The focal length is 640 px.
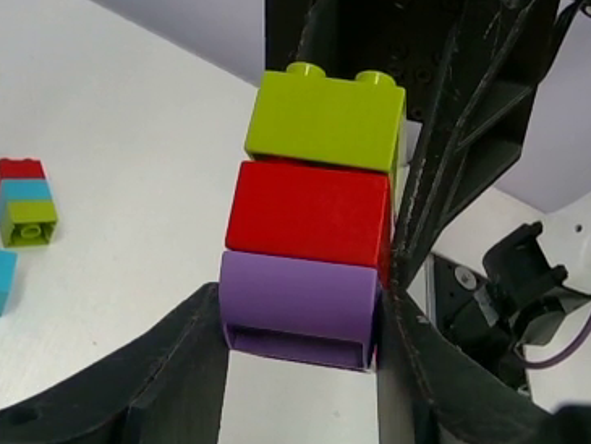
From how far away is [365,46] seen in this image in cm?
19.1

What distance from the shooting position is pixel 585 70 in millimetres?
729

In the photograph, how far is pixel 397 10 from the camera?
7.21 inches

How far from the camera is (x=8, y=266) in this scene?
415mm

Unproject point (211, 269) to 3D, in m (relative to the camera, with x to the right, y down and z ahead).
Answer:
(-0.070, 0.040, 0.536)

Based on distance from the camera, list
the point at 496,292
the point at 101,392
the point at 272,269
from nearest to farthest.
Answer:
1. the point at 101,392
2. the point at 272,269
3. the point at 496,292

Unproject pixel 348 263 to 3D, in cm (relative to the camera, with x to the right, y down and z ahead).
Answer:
(1.0, 0.8, 12.3)

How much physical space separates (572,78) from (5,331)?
65.5 cm

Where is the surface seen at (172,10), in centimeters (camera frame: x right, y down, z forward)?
(-14.2, -24.5, 74.0)

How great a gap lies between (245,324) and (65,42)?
1.884 feet

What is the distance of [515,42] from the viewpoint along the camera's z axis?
173 millimetres

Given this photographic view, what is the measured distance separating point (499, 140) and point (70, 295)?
1.160ft

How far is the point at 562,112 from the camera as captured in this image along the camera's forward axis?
772mm

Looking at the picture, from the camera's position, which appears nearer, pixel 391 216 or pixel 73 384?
pixel 73 384

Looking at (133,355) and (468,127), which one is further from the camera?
(468,127)

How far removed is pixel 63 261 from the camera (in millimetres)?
473

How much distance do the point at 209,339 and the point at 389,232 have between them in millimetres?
52

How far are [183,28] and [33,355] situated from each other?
1.521ft

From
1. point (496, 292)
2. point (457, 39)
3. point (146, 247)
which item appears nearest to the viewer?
point (457, 39)

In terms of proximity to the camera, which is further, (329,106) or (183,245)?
(183,245)

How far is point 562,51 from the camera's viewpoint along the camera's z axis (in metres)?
0.716

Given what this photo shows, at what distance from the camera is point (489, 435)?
0.066 meters
